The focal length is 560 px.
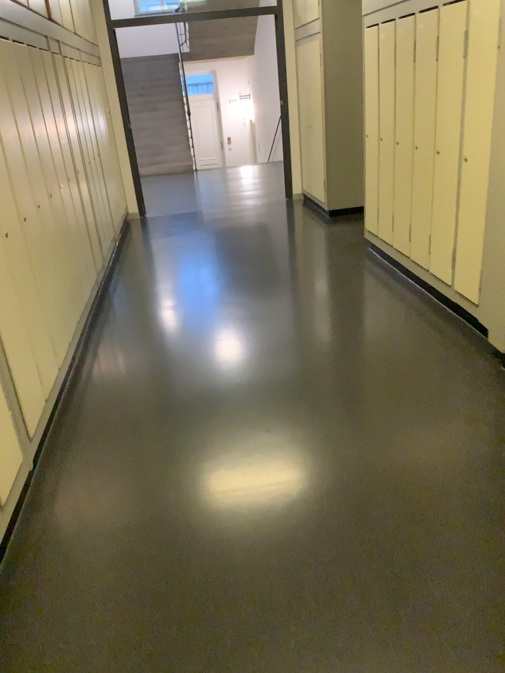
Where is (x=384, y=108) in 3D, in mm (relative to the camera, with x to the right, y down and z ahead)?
(980, -1635, 4137)

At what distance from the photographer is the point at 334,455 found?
238 cm

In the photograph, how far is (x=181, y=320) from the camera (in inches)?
153

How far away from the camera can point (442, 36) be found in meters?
3.15

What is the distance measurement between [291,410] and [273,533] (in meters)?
0.83

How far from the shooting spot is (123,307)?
166 inches

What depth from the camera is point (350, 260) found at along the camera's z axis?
4844 mm

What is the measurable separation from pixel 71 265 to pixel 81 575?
204 centimetres

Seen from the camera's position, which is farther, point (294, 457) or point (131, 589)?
point (294, 457)

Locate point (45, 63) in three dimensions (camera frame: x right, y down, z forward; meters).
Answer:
(-1.27, -1.63, 3.44)

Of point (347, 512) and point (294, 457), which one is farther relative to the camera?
point (294, 457)

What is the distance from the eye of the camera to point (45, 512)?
2.19 meters

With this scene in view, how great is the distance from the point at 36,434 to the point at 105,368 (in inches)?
40.8

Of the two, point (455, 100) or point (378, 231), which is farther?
point (378, 231)

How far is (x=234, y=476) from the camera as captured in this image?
2.31 meters

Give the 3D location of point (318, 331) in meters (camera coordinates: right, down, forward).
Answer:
(0.42, 0.01, 3.54)

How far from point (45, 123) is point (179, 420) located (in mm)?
1911

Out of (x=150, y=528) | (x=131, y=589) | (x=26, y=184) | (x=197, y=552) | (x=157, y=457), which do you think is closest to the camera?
(x=131, y=589)

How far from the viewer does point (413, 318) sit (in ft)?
11.8

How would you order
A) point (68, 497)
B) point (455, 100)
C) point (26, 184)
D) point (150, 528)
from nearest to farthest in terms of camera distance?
point (150, 528) → point (68, 497) → point (26, 184) → point (455, 100)

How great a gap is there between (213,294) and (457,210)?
187 centimetres

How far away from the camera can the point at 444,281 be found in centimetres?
357

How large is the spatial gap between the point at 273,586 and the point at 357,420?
39.5 inches
